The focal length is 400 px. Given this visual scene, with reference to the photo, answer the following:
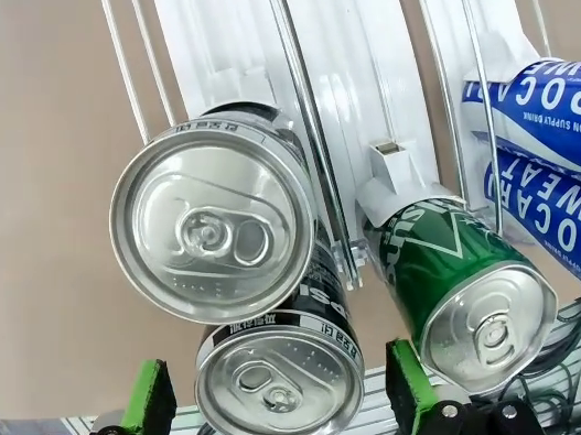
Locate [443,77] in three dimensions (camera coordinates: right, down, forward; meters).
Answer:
(0.090, -0.084, 0.216)

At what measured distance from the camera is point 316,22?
0.207 m

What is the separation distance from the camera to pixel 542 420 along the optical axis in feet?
1.676

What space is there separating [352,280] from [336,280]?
0.339 feet

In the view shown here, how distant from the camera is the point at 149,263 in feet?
0.341

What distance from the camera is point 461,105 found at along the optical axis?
0.720 feet

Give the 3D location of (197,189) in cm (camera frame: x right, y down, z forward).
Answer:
(-2.2, -0.7, 9.5)

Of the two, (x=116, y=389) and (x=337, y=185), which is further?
(x=116, y=389)

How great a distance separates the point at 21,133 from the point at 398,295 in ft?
0.847

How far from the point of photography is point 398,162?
19.6 centimetres

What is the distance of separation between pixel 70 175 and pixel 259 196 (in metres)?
0.203

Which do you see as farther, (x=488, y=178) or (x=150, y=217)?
(x=488, y=178)

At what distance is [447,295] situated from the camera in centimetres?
11.2

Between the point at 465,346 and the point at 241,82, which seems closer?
the point at 465,346

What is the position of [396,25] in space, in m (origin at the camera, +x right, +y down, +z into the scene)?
(0.061, -0.111, 0.208)

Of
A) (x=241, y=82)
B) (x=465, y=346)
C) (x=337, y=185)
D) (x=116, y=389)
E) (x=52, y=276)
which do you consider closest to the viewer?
(x=465, y=346)

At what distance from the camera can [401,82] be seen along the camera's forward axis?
0.218 metres

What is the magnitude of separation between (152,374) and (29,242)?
0.205 metres

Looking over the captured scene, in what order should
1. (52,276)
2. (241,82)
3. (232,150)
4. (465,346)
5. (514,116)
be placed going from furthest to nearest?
1. (52,276)
2. (241,82)
3. (514,116)
4. (465,346)
5. (232,150)

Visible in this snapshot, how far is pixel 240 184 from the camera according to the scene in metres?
0.095

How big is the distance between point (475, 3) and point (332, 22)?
0.302ft

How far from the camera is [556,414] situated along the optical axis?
0.510 meters

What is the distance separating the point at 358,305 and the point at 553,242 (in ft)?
0.476
